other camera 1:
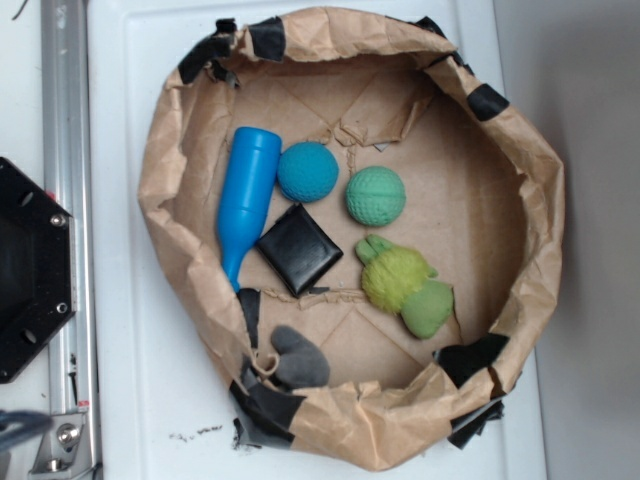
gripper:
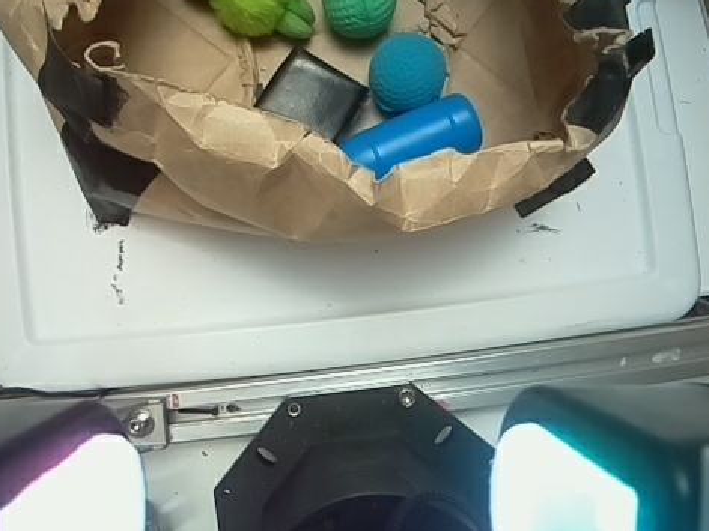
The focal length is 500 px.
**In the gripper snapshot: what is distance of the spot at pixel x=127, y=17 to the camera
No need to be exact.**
~0.27 m

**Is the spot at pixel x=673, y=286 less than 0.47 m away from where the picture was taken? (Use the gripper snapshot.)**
Yes

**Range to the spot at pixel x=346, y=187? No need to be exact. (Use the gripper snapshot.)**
~0.16 m

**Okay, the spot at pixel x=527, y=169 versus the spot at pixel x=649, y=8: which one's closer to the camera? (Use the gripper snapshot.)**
The spot at pixel x=527, y=169

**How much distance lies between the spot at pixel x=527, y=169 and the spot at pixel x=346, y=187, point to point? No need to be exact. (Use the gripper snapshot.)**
~0.07 m

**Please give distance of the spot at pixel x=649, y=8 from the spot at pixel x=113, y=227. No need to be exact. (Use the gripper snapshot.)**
~0.35 m

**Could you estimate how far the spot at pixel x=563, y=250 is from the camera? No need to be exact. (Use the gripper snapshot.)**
~0.29 m

